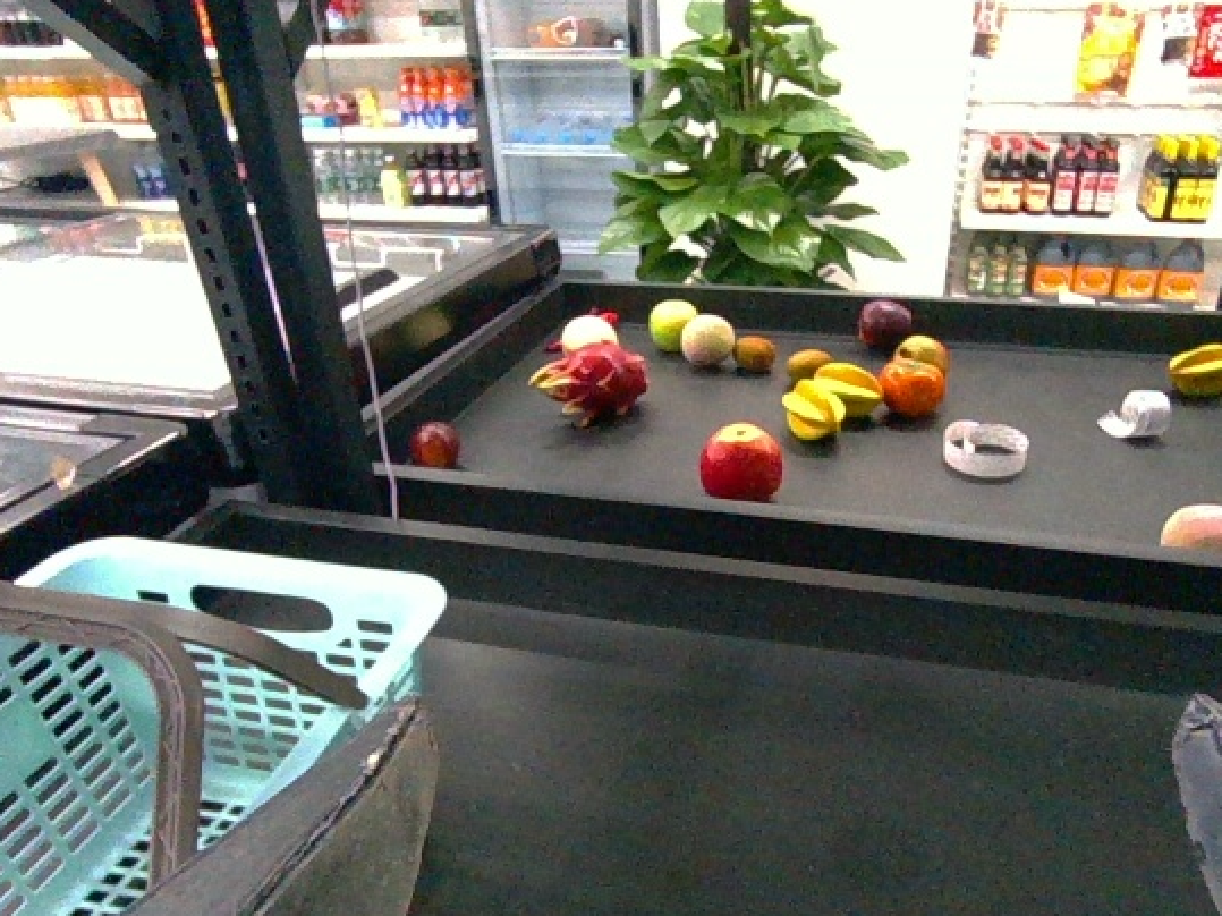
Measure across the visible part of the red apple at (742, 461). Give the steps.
Real size ≈ 8.9 cm
Endpoints: (701, 461), (781, 461)
Apparent size = 781 − 701 = 80 px
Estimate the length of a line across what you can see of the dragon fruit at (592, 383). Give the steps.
Real size ≈ 9.8 cm
Endpoints: (576, 350), (608, 415)
Apparent size = √((608 − 576)² + (415 − 350)²) = 72 px
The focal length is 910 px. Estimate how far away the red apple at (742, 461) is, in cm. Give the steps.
Distance from the camera = focal length × real size / apparent size = 910 × 8.9 / 80 = 101.2 cm
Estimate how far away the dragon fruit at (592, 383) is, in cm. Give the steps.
Distance from the camera = focal length × real size / apparent size = 910 × 9.8 / 72 = 123.9 cm
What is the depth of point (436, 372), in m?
1.248
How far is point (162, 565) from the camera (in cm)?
63.1
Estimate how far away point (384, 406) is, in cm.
113.2
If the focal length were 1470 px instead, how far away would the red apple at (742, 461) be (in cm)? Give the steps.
Distance from the camera = focal length × real size / apparent size = 1470 × 8.9 / 80 = 163.5 cm
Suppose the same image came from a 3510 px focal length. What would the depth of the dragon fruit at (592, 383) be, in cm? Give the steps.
Distance from the camera = focal length × real size / apparent size = 3510 × 9.8 / 72 = 477.8 cm
